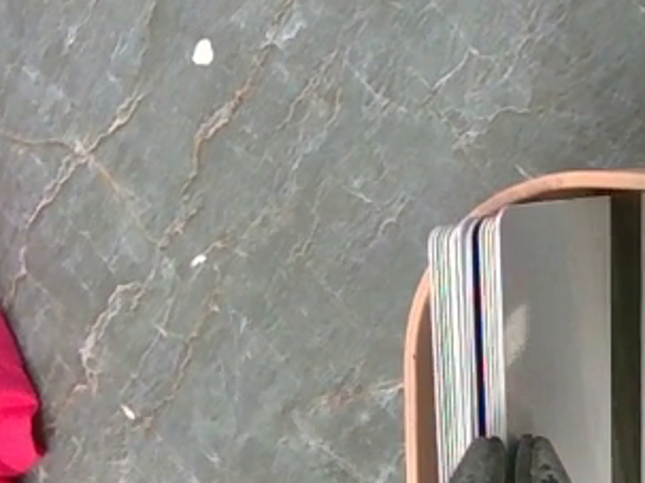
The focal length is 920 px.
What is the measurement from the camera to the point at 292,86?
24.0 cm

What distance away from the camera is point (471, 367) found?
0.147m

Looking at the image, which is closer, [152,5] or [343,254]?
[343,254]

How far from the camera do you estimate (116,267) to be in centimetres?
29.0

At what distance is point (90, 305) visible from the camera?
30.0cm

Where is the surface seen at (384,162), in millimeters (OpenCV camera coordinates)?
(15, -19, 225)

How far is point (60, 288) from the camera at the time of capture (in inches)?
12.10

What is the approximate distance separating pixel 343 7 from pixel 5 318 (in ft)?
0.546

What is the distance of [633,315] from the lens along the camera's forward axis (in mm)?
160

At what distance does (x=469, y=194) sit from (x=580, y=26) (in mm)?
45

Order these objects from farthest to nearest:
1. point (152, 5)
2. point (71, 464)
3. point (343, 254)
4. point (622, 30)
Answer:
point (71, 464) → point (152, 5) → point (343, 254) → point (622, 30)

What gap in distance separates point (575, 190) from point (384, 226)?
0.246 feet

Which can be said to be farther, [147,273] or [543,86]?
[147,273]

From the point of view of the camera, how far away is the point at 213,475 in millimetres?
275

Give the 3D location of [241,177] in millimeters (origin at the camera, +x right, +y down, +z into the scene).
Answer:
(-20, -16, 255)

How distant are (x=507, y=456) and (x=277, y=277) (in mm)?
130

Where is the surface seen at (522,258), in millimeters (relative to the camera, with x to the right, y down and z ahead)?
(32, 3, 146)

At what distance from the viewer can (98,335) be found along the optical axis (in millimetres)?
299

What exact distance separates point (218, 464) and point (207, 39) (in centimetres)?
11.8

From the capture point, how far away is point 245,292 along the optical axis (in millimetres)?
258

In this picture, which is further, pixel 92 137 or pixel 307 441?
pixel 92 137

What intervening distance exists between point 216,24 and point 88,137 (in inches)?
2.35

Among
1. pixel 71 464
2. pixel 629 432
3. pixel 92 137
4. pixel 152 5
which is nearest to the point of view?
pixel 629 432
